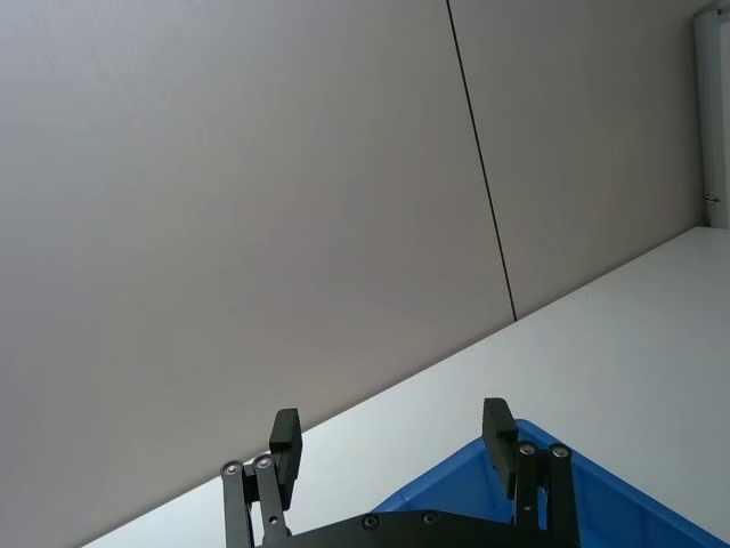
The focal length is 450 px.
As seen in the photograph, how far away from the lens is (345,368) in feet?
1.945

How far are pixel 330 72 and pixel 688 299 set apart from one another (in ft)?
1.845

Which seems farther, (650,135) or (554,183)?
(650,135)

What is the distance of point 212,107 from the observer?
1.570ft

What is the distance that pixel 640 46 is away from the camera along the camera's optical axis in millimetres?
714

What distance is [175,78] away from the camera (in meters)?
0.460

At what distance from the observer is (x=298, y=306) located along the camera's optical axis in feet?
1.813

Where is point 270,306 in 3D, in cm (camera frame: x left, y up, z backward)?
(11.5, -4.7, -53.8)

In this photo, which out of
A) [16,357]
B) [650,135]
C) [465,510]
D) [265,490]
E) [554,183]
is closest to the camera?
[265,490]

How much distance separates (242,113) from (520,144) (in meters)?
0.394

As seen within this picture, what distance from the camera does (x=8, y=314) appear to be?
0.432 meters

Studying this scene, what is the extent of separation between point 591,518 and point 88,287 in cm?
50.0

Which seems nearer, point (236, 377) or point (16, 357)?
point (16, 357)

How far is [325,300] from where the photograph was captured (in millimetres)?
566

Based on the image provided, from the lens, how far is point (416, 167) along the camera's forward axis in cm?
58.9

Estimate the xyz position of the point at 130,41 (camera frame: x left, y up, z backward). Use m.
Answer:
(0.233, 0.222, -0.439)

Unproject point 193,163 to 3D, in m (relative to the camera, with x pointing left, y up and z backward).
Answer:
(0.186, 0.110, -0.479)

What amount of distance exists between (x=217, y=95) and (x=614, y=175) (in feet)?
2.060

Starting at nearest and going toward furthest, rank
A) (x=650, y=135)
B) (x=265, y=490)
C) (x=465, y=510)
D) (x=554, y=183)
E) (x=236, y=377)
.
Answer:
(x=265, y=490), (x=465, y=510), (x=236, y=377), (x=554, y=183), (x=650, y=135)

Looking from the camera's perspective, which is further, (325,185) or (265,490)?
(325,185)

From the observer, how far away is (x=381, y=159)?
22.35 inches

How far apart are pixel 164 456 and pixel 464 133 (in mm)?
551

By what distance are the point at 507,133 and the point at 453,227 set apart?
0.158 meters
